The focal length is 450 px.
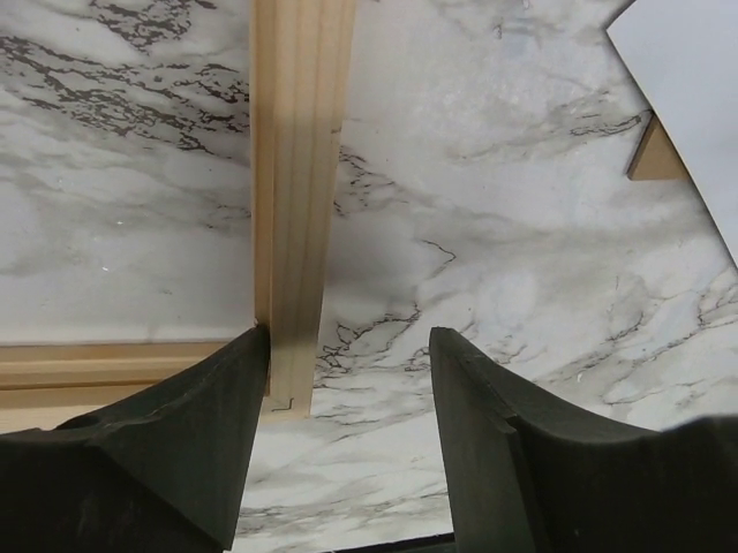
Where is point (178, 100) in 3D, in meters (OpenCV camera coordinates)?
(-0.046, -0.043, 0.106)

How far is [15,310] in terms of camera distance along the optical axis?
0.446 ft

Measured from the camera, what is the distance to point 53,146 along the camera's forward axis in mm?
108

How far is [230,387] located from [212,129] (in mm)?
63

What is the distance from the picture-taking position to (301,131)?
0.340 ft

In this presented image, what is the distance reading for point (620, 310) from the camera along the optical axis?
0.608 ft

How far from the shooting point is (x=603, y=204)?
14.7 cm

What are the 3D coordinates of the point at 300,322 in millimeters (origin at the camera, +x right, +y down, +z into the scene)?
(-22, 12, 139)

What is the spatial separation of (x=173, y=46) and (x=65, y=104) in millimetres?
29

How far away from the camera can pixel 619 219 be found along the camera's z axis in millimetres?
152

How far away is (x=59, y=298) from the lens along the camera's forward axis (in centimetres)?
13.6

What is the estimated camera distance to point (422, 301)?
0.533 ft

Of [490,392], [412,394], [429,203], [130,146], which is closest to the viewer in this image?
[490,392]

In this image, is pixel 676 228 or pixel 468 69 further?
pixel 676 228

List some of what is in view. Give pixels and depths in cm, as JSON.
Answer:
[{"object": "rail", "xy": [302, 173], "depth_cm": 11.0}]

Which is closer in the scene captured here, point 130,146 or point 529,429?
point 529,429

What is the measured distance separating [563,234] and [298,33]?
0.349 ft
